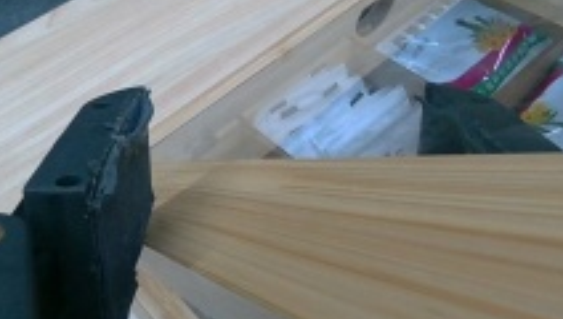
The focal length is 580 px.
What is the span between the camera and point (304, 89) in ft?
0.863

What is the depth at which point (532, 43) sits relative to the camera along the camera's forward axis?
0.269 meters

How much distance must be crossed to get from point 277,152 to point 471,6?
0.409ft

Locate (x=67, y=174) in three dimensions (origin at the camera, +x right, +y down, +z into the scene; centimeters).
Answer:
(-3.1, 0.2, 8.1)

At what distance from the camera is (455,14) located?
284 mm

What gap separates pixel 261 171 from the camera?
4.00 inches

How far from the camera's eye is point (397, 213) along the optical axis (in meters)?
0.066

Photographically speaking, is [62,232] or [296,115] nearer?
[62,232]

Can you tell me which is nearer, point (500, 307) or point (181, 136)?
point (500, 307)

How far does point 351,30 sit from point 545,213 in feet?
0.765

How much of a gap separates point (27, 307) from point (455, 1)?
27.1 centimetres

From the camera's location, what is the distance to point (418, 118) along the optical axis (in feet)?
0.809

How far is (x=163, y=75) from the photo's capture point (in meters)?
0.378

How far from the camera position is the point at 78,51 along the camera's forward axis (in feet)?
1.315

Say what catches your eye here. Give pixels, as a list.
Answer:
- glass [290, 62]

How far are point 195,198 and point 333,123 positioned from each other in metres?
0.152

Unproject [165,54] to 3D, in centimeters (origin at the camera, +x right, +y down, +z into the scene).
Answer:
(-8.0, -7.2, 39.1)
